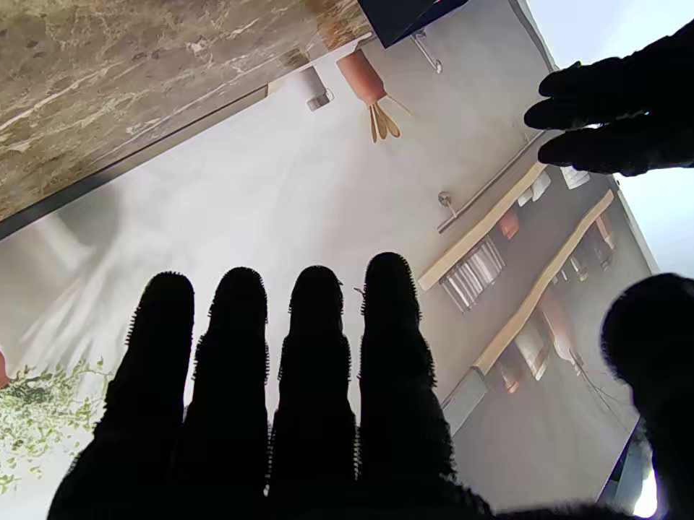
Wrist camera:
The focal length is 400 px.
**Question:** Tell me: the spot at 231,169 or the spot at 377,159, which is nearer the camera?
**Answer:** The spot at 231,169

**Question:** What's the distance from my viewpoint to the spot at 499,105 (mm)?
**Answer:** 912 mm

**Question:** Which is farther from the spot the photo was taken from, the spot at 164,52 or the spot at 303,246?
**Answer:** The spot at 303,246

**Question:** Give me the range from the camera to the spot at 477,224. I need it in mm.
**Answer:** 851 mm

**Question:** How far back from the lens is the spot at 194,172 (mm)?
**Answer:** 582 mm

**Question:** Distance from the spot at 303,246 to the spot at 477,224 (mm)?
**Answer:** 394 mm

